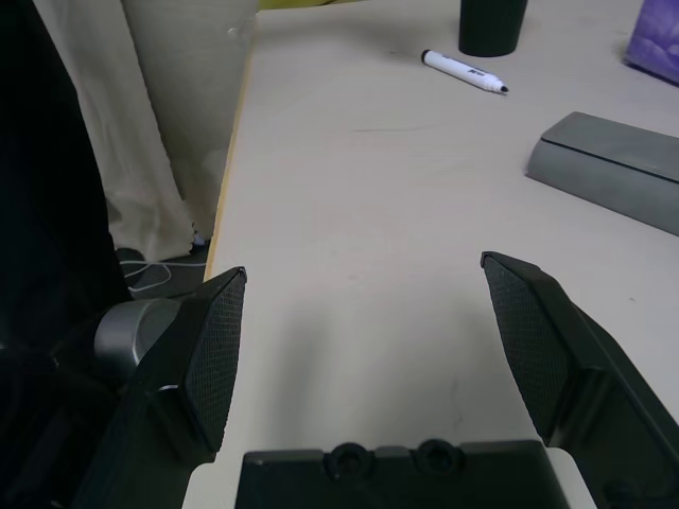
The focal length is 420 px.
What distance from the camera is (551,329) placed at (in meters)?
0.087

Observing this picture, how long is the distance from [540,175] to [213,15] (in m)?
0.927

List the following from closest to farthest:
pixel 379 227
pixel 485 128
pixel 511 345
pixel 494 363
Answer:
pixel 511 345 < pixel 494 363 < pixel 379 227 < pixel 485 128

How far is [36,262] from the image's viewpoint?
614 mm

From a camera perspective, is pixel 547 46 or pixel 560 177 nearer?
pixel 560 177

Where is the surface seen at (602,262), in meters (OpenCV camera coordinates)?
(0.139, 0.004, 0.215)

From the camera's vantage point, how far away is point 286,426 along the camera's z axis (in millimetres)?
163

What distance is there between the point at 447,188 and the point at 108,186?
1227 mm

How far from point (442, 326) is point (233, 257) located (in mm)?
125

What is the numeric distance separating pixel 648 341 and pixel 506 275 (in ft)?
0.376

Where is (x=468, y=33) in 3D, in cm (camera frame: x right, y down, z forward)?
(14.5, -23.8, 44.5)

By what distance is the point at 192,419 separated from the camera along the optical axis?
0.279 ft

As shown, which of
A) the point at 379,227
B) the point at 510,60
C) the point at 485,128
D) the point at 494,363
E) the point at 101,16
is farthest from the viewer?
the point at 101,16

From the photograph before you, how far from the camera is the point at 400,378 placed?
175mm

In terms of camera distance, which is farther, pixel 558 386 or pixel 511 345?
pixel 511 345

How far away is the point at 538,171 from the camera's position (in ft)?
0.890

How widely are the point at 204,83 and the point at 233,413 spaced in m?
1.050

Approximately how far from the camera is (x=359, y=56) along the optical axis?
485 mm

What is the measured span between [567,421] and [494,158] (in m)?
0.249

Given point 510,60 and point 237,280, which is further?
point 510,60

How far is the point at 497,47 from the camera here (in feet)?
1.436

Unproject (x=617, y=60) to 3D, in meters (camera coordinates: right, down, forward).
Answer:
(0.283, -0.193, 0.410)

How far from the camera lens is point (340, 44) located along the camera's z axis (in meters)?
0.523
